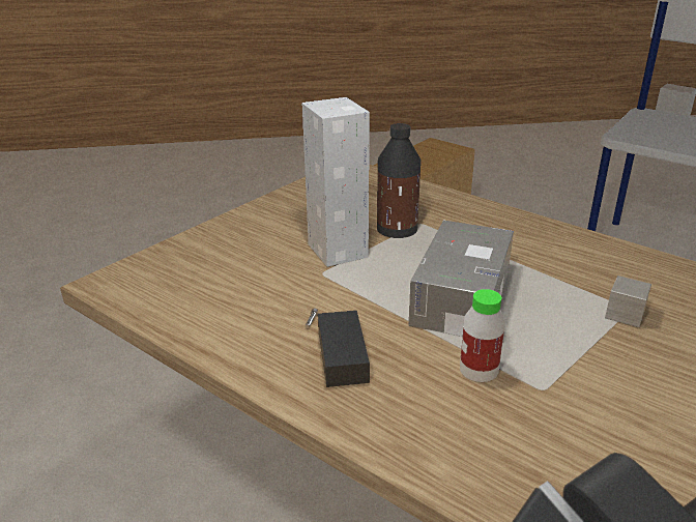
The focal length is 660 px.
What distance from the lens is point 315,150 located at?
0.89 m

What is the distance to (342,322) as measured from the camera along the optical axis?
2.576ft

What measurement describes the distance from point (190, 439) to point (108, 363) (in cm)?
40.3

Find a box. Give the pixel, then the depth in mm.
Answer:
[457,274], 799 mm

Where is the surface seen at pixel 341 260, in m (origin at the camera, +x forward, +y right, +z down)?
(0.955, -0.009, -0.001)

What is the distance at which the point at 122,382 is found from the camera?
1.76 m

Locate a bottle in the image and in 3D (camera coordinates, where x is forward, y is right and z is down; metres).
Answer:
[398,185], at (0.980, 0.075, -0.112)

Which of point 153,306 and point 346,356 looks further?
point 153,306

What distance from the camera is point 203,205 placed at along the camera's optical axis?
2.69m

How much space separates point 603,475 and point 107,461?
1455 mm

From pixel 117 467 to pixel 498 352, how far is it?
110.7 centimetres

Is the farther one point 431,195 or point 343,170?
point 431,195

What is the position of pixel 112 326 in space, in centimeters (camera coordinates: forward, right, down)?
(86.1, -30.0, 8.4)

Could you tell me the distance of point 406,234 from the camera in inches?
40.31

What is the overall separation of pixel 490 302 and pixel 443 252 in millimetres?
170

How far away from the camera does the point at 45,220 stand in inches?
101.89

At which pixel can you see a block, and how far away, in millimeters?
(628,300), 804 millimeters

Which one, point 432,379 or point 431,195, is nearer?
point 432,379

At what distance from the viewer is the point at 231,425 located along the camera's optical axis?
1.62m

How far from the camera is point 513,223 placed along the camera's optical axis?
1.07 m
